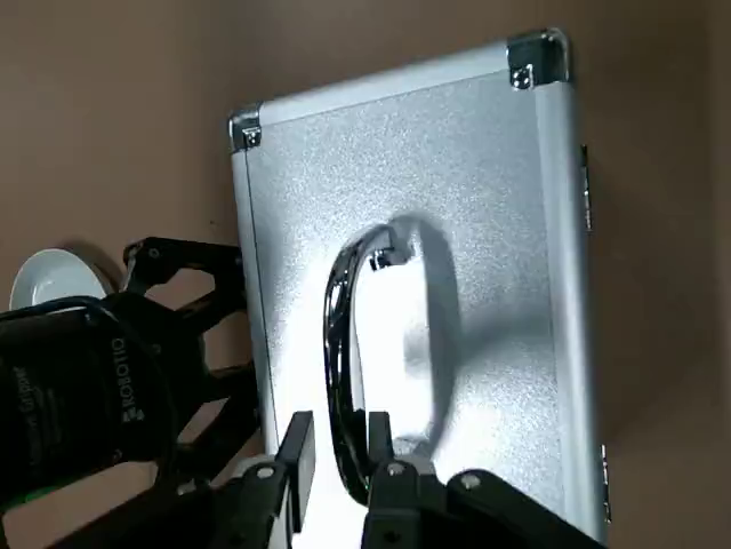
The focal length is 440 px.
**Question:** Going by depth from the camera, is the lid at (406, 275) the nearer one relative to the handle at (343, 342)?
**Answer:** no

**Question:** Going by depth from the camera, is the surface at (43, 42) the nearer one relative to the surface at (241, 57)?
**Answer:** no

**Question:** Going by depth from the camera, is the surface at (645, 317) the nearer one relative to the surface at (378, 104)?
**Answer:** no

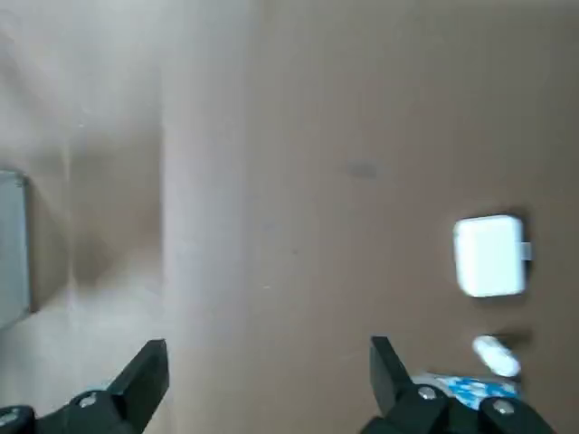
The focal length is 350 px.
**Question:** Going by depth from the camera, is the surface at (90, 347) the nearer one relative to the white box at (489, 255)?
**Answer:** no

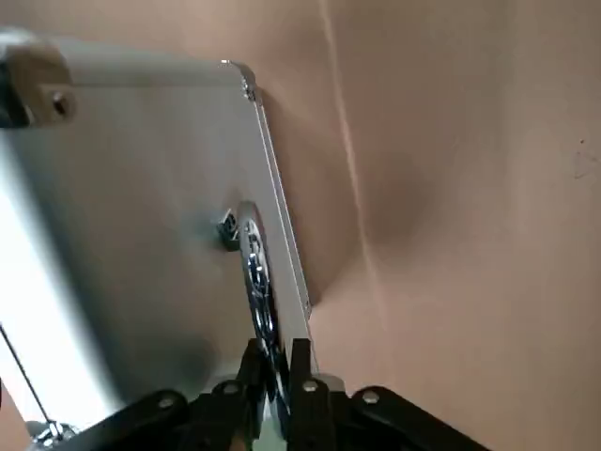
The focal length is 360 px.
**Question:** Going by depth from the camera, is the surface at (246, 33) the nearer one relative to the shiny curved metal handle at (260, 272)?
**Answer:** no

